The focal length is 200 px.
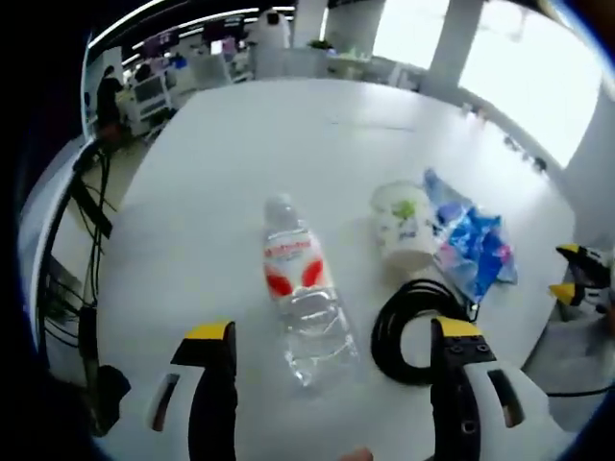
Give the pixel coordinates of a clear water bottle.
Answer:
[303,297]

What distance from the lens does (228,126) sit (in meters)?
0.380

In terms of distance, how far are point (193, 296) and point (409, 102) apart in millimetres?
982

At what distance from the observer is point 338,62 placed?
2.345 metres

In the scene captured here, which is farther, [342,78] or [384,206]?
[342,78]

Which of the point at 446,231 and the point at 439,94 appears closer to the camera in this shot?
the point at 446,231

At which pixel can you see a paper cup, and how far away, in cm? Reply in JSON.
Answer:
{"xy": [405, 229], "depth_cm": 18.1}

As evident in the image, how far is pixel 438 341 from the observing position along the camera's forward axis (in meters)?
0.073

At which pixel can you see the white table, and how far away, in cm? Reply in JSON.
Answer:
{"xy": [288, 144], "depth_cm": 34.3}

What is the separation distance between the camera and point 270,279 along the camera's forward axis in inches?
5.52

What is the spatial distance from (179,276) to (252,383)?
13.6cm

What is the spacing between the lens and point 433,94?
196.9 centimetres

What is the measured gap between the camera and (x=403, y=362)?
0.498 ft

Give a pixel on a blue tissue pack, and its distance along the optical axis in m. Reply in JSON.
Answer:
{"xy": [471, 246], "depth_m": 0.200}

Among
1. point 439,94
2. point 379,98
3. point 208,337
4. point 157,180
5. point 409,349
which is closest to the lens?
point 208,337

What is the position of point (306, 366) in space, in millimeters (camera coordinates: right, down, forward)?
(-18, 112, 150)

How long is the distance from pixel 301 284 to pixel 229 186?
0.205 metres

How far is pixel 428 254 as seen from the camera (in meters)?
0.174

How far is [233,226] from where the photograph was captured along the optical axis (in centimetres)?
22.5

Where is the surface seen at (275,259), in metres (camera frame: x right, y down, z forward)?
(-0.038, 0.017, 0.147)

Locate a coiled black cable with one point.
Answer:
[407, 327]

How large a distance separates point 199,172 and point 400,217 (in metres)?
0.308
